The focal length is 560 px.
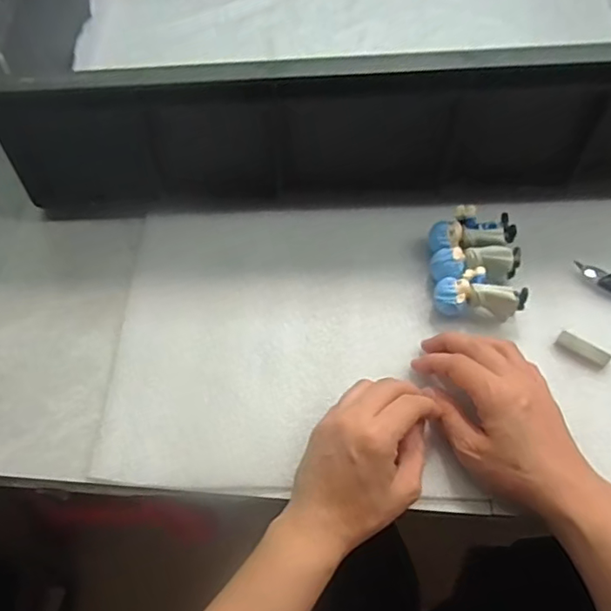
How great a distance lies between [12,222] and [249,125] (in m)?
0.246

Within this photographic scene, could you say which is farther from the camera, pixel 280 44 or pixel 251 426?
pixel 280 44

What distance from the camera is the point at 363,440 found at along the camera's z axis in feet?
1.049

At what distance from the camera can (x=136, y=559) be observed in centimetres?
99.6

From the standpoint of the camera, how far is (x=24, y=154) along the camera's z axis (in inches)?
18.20

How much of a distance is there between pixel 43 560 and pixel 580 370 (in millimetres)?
881

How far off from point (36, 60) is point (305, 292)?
11.90 inches

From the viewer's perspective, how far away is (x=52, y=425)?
1.281 feet

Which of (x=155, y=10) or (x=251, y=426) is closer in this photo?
(x=251, y=426)

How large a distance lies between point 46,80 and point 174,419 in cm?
25.9

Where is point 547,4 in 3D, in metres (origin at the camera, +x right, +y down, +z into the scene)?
(0.248, -0.303, 0.673)

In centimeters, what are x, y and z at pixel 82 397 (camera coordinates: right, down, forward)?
(-16.8, 7.1, 40.3)

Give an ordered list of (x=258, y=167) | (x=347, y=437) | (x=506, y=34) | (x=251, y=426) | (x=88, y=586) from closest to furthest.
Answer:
(x=347, y=437) < (x=251, y=426) < (x=258, y=167) < (x=506, y=34) < (x=88, y=586)

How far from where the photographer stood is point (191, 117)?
439 millimetres

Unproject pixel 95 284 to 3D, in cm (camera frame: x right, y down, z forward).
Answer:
(-17.7, -1.4, 46.6)

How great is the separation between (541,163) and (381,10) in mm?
299

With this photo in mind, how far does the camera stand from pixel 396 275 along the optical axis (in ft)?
1.543

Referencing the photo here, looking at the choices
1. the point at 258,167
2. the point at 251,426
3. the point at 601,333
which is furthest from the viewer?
the point at 258,167

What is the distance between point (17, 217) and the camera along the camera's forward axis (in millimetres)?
527

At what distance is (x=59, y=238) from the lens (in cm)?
50.0

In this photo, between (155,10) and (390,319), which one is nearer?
(390,319)

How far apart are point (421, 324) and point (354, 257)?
3.26 inches

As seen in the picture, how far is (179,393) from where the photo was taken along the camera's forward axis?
1.319 feet
